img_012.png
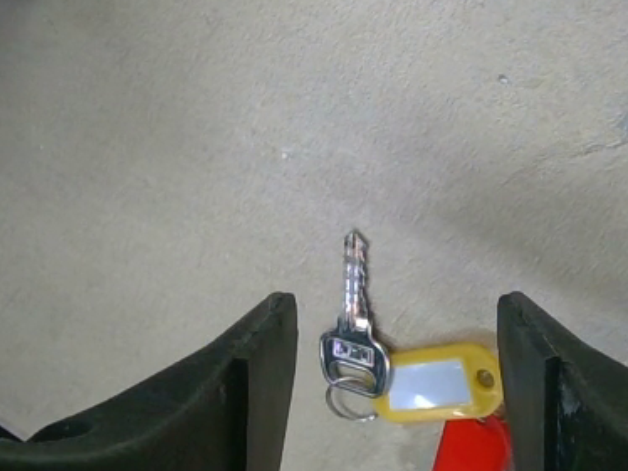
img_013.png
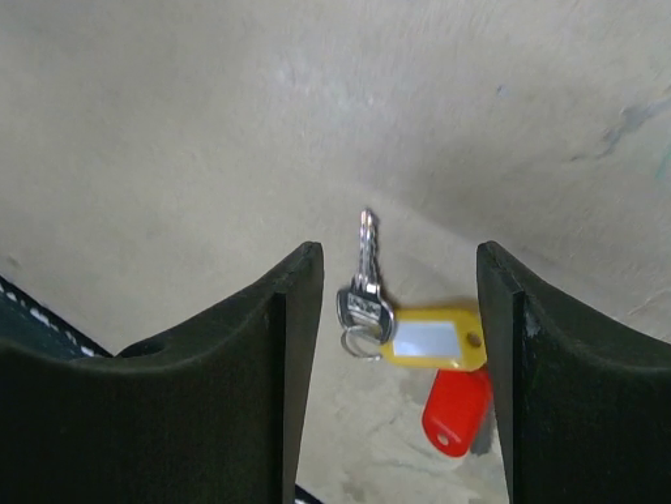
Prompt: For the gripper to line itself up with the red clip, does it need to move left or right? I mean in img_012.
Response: right

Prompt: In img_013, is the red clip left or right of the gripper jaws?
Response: right

